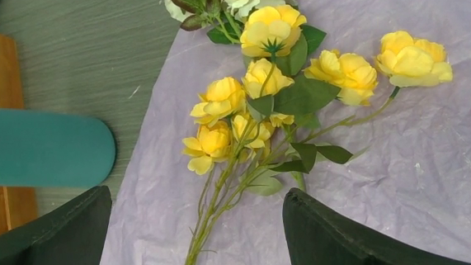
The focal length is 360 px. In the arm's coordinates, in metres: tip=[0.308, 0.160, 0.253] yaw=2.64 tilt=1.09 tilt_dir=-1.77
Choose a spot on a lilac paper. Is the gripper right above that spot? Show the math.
Lilac paper: pixel (449, 185)
Where the gripper would land: (318, 197)
Gap right in the picture ≈ 0.108 m
Gap up in the picture ≈ 0.009 m
Picture right, in the arm's axes = (cos(yaw), sin(yaw)) = (cos(2.64), sin(2.64)) = (-0.877, 0.481)
Picture up, in the arm's axes = (-sin(yaw), cos(yaw)) = (-0.481, -0.877)
Move = gap right × picture right + gap up × picture up = 0.108 × (-0.877, 0.481) + 0.009 × (-0.481, -0.877) = (-0.099, 0.044) m
Goal = tip + move = (0.308, 0.160) + (-0.099, 0.044) = (0.209, 0.204) m
Distance to move = √((-0.099)² + 0.044²) = 0.108 m
Lined up (within 0.02 m)? 0.108 ≥ 0.02, so no
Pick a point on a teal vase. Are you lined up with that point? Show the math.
Teal vase: pixel (2, 147)
Where the gripper would land: (318, 197)
Gap right in the picture ≈ -0.270 m
Gap up in the picture ≈ 0.052 m
Picture right, in the arm's axes = (cos(yaw), sin(yaw)) = (cos(2.64), sin(2.64)) = (-0.877, 0.481)
Picture up, in the arm's axes = (-sin(yaw), cos(yaw)) = (-0.481, -0.877)
Move = gap right × picture right + gap up × picture up = -0.270 × (-0.877, 0.481) + 0.052 × (-0.481, -0.877) = (0.212, -0.175) m
Goal = tip + move = (0.308, 0.160) + (0.212, -0.175) = (0.520, -0.015) m
Distance to move = √(0.212² + (-0.175)²) = 0.275 m
Lined up (within 0.02 m)? 0.275 ≥ 0.02, so no
